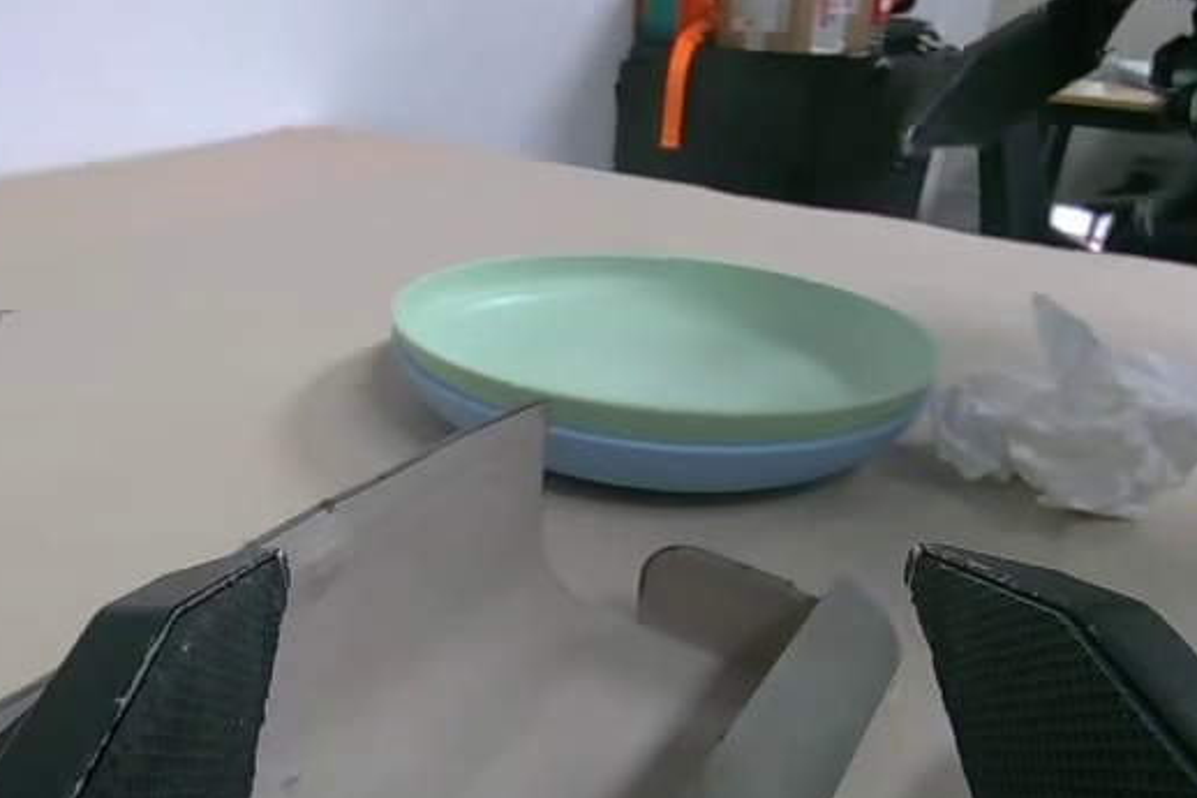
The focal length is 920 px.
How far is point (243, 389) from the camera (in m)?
0.347
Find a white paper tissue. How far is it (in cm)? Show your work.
Position in the image: (1108, 436)
Edge pixels: (1041, 501), (1114, 351)
Size in the image = sqrt((1114 - 1041)**2 + (501 - 351)**2) = 167 px
True size ~ 4.8 cm
Distance = focal length * true size / size in the image = 920 * 4.8 / 167 = 26.4 cm
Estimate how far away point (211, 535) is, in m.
0.262
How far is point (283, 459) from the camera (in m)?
0.300
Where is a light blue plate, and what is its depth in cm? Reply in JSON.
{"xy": [650, 466], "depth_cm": 25.8}
